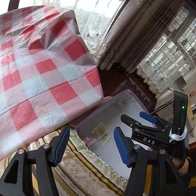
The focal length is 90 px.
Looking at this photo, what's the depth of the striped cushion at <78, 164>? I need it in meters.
0.111

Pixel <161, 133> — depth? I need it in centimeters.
13.0

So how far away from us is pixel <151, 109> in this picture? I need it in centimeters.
149.2

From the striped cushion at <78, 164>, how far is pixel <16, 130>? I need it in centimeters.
13.8

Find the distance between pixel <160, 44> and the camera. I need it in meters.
1.139

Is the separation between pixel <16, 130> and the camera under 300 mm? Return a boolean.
true

